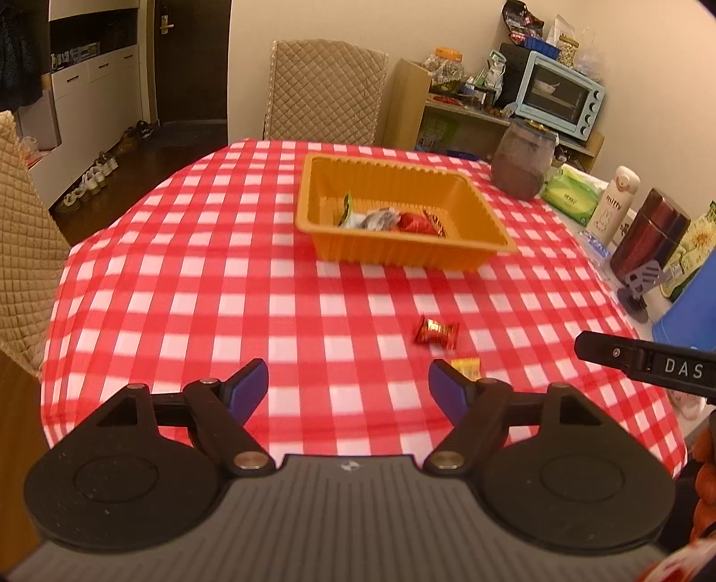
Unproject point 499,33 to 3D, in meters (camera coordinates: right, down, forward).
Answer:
(0.684, -1.136, 1.087)

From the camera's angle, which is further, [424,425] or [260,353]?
[260,353]

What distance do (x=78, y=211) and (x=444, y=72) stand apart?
7.304 ft

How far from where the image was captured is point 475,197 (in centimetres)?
47.9

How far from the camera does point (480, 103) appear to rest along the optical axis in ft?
3.573

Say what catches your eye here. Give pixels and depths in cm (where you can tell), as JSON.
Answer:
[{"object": "orange tray", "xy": [466, 264], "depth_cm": 42.0}, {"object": "red-gold candy", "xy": [436, 332], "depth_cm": 33.6}, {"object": "small yellow-green candy", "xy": [466, 365]}]

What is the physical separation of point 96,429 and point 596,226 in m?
0.791

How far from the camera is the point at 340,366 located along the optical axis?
0.311 m

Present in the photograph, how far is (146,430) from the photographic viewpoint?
0.203ft

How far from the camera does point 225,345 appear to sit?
30.7 centimetres

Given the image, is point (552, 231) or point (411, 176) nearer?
point (411, 176)

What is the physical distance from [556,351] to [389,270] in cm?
24.2

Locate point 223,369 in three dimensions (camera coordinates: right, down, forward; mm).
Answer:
(-117, 81, 289)

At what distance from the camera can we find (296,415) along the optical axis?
26.8cm

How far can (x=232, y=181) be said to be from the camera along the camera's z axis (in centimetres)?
52.3

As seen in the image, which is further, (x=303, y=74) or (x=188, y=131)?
(x=188, y=131)

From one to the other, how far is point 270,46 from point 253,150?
34.58 inches

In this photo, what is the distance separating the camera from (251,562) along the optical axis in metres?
0.034
